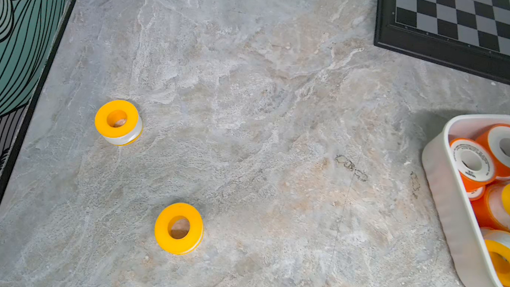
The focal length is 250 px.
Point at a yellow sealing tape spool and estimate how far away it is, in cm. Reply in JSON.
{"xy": [179, 211], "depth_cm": 33.1}
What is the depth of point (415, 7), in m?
0.480
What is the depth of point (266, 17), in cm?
50.0
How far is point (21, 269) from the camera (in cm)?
31.3
